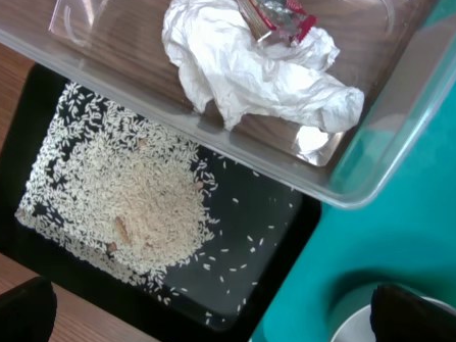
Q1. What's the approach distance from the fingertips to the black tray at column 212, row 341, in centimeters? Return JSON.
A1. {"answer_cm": 14.8}

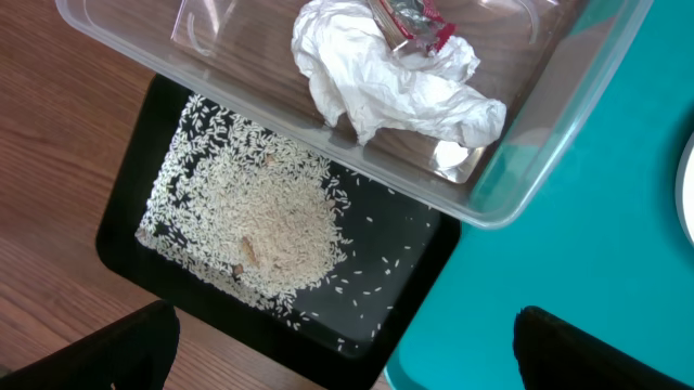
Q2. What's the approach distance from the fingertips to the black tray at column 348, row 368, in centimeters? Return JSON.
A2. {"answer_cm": 14.8}

